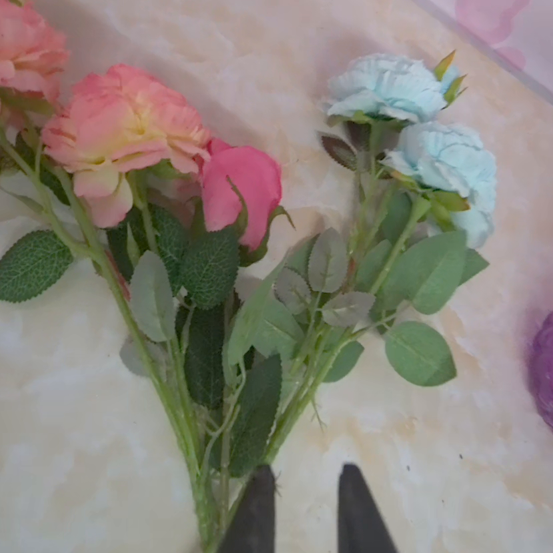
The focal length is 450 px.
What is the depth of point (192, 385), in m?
0.21
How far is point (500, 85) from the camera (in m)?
0.38
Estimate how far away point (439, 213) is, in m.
0.26
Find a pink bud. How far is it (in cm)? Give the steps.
Pixel: (241, 183)
Edge pixels: (226, 226), (253, 148)
Size in the image = sqrt((253 - 226)**2 + (226 - 148)**2) = 83 px
Actual size ~ 4.0 cm
Distance = focal length * actual size / size in the image = 450 * 4.0 / 83 = 21.7 cm
